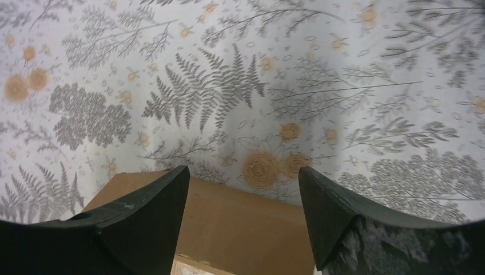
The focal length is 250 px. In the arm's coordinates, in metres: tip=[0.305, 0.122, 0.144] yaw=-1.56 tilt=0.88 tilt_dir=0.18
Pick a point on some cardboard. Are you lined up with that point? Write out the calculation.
Cardboard: pixel (243, 237)
Going straight down, the gripper lands at: (268, 154)
Offset right in the image: about -0.009 m
Offset up in the image: about -0.058 m
Image right, in the arm's axes = (cos(yaw), sin(yaw)) = (cos(-1.56), sin(-1.56)) = (0.011, -1.000)
Image up, in the arm's axes = (-sin(yaw), cos(yaw)) = (1.000, 0.011)
Move = offset right * image right + offset up * image up = -0.009 * (0.011, -1.000) + (-0.058) * (1.000, 0.011) = (-0.058, 0.008) m
Target = tip + move = (0.305, 0.122) + (-0.058, 0.008) = (0.247, 0.130) m
Length of the move = sqrt((-0.058)^2 + 0.008^2) = 0.059 m
Lined up (within 0.02 m)? 0.059 >= 0.02, so no
